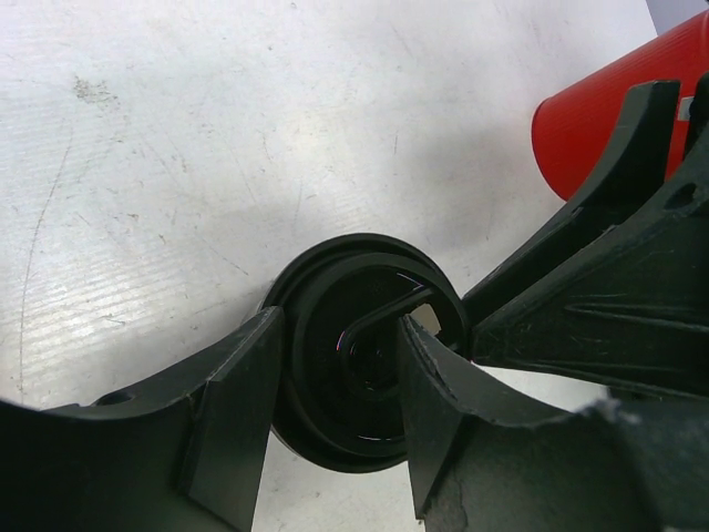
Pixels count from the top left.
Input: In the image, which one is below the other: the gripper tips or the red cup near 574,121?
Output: the gripper tips
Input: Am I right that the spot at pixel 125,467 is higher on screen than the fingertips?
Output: no
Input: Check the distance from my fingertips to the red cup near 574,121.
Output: 30.3 cm
